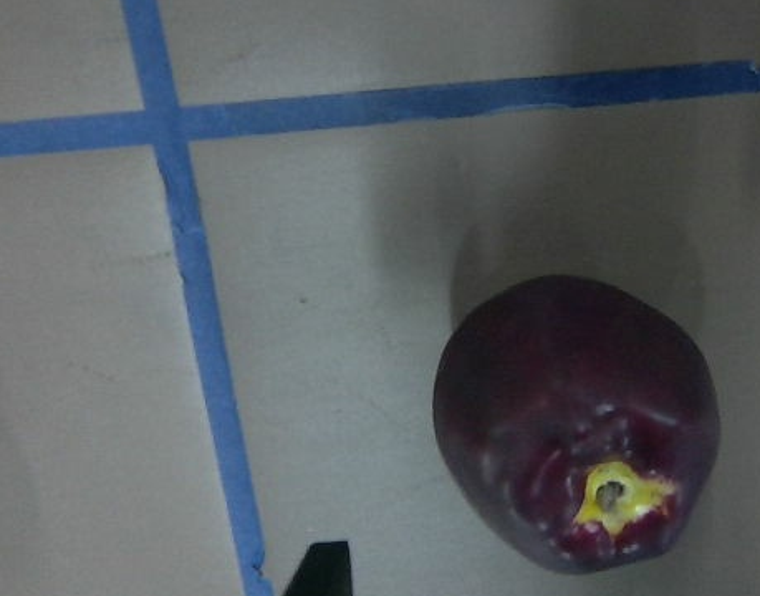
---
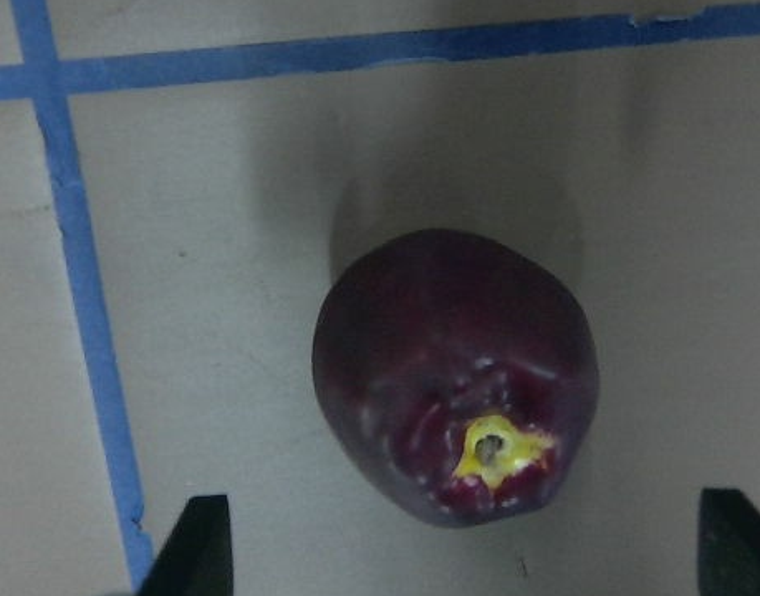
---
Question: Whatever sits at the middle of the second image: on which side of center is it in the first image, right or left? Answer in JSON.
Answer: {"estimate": "right"}

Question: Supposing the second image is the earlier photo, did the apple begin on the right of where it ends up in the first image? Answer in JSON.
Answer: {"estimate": "no"}

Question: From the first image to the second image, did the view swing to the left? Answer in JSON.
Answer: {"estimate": "no"}

